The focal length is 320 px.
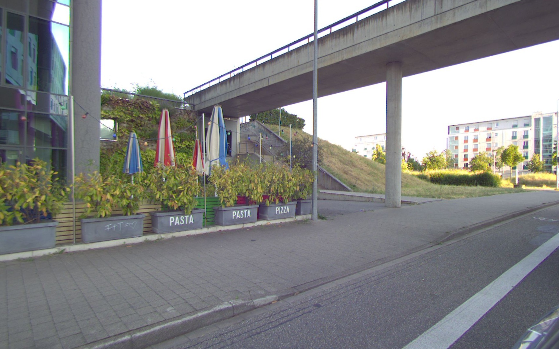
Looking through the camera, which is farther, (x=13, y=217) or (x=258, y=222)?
(x=258, y=222)

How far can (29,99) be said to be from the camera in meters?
11.9

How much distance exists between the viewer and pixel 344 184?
20.2 m

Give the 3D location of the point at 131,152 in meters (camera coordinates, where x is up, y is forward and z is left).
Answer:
(1.03, 15.61, 7.27)

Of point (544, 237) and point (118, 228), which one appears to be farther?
point (544, 237)

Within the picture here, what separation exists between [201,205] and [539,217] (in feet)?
35.2

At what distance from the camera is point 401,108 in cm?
1228

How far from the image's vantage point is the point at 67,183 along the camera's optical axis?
5.24 metres

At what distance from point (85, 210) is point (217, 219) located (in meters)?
2.72

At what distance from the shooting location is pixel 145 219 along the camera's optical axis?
669cm

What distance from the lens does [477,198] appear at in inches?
599

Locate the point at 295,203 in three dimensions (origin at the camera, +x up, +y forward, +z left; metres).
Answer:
(-0.77, 8.69, -0.44)

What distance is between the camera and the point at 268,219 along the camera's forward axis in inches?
322

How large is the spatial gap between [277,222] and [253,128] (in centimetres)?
2035

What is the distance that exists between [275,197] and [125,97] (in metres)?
14.6

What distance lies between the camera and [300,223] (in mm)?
8195

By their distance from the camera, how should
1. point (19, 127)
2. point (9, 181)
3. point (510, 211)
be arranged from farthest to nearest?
point (19, 127)
point (510, 211)
point (9, 181)

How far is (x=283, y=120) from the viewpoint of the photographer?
29750mm

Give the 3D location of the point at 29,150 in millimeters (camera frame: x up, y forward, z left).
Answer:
(878, 11868, 9286)

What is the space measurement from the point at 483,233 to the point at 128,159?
14.8m

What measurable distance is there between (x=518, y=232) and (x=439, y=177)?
3168 centimetres

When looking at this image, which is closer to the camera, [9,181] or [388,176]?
[9,181]

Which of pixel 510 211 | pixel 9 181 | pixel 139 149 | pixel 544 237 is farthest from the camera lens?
pixel 139 149
